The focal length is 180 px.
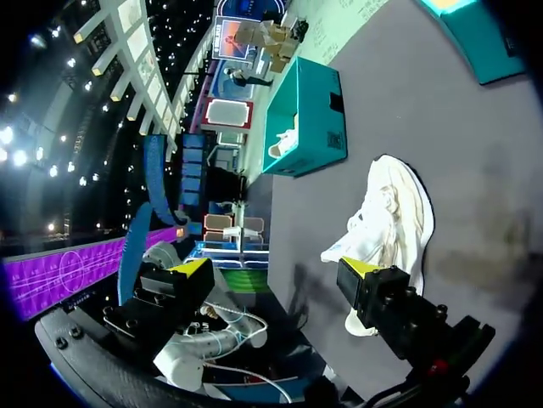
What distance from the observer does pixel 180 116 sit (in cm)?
699.2

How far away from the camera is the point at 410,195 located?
0.201 meters

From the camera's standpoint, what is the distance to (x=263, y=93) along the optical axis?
224.17 inches

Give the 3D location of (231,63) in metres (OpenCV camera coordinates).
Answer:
(-1.907, -5.746, 6.145)

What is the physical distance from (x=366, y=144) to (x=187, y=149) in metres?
7.555

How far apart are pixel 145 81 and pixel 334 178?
8013 mm

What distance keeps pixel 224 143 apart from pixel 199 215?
10.491 feet

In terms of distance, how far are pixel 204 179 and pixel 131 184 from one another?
3.168 meters

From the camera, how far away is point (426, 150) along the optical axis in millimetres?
207

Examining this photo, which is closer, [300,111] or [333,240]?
[300,111]

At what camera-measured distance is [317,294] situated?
48.4 cm

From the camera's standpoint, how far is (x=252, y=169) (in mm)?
6146

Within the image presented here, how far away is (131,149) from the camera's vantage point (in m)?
5.091

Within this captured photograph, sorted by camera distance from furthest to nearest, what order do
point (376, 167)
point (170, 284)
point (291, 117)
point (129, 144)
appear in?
point (129, 144), point (291, 117), point (376, 167), point (170, 284)

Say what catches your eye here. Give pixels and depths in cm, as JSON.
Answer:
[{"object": "dark label", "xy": [337, 102], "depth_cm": 42.4}]

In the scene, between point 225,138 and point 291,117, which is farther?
point 225,138

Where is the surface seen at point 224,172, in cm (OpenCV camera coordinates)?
(-197.1, -90.4, 680.0)

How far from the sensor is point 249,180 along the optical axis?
250.61 inches
